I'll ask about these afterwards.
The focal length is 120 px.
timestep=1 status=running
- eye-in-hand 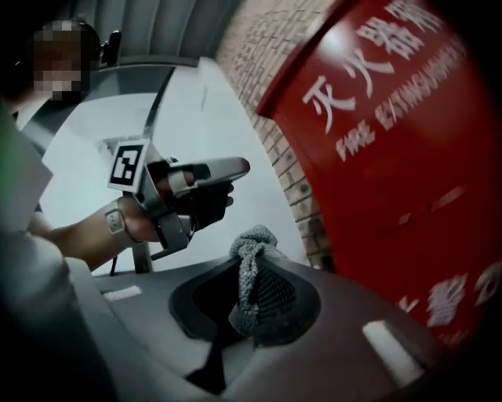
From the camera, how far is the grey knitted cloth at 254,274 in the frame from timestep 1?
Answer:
9.1 centimetres
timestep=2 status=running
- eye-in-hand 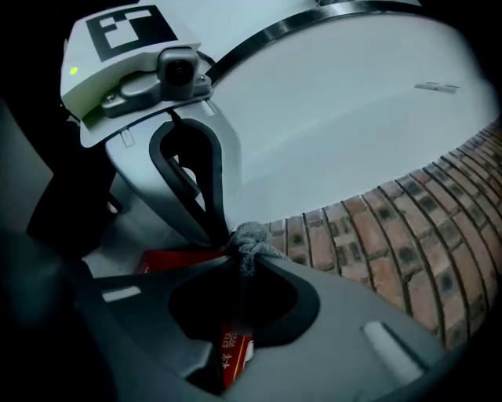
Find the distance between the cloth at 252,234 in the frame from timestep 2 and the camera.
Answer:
9.9 centimetres
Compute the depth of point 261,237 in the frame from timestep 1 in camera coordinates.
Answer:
11.6 centimetres
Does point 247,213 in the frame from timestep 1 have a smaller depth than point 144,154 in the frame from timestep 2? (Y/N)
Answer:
N
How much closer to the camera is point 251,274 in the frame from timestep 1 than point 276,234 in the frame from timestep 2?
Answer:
27.5 centimetres
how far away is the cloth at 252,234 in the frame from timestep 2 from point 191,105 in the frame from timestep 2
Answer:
13.3 centimetres
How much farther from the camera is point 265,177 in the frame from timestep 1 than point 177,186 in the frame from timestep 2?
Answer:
38.4 centimetres
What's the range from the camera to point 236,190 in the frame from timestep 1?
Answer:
44.5 centimetres
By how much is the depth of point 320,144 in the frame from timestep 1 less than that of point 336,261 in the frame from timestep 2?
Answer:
8.1 centimetres
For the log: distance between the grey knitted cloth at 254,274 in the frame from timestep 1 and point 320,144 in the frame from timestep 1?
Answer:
15.6 centimetres
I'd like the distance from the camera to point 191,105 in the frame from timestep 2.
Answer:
9.0 centimetres
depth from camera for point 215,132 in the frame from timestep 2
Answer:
9.9 centimetres
